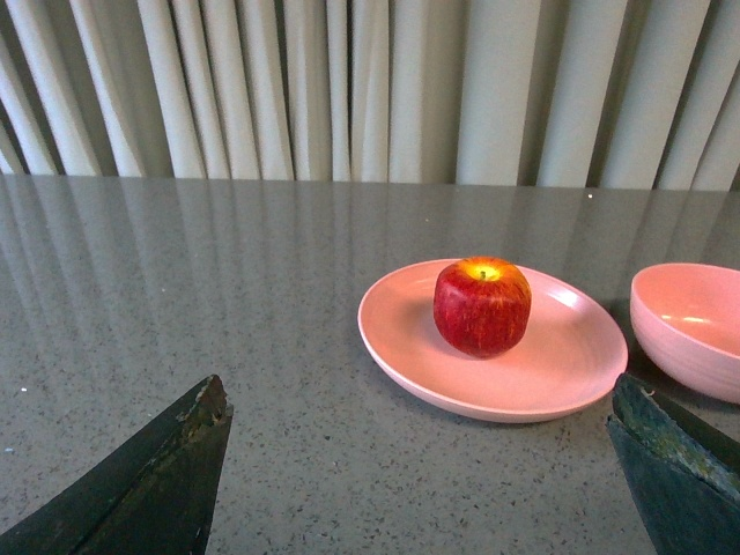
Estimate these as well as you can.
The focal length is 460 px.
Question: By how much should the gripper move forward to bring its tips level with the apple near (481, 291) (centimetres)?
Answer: About 18.4 centimetres.

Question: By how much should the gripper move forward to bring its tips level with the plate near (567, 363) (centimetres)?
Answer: About 18.3 centimetres.

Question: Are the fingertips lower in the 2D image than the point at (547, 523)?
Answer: No.

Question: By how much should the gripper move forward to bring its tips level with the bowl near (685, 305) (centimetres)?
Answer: About 23.6 centimetres.

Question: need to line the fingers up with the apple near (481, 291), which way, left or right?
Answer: My answer: right.

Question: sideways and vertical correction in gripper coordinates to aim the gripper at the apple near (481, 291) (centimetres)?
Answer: The gripper should go 6.5 centimetres right and 8.8 centimetres down.

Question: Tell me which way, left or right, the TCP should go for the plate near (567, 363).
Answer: The answer is right.

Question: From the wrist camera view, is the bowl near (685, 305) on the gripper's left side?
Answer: No.

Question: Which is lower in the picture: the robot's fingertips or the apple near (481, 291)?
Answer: In the picture, the robot's fingertips appear lower than the apple near (481, 291).

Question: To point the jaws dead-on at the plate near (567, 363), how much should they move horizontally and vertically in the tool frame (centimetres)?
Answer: You'd move 13.5 centimetres right and 14.7 centimetres down.

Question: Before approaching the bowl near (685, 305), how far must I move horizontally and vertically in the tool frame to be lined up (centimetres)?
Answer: Aligning the claw with the bowl near (685, 305) in the gripper frame takes 24.9 centimetres right and 13.2 centimetres down.

